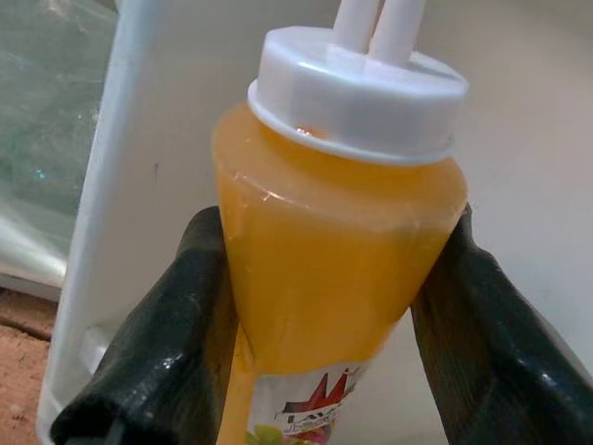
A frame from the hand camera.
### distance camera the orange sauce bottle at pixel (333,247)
about 2.4 inches

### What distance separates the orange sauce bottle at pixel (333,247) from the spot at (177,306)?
about 1.0 inches

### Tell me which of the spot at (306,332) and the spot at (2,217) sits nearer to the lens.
the spot at (306,332)

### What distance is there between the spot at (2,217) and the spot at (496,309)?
about 15.8 inches

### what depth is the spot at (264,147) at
about 2.4 inches

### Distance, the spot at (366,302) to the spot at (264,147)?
about 1.3 inches

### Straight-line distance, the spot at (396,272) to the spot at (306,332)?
about 0.8 inches

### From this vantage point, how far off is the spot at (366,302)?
about 2.7 inches

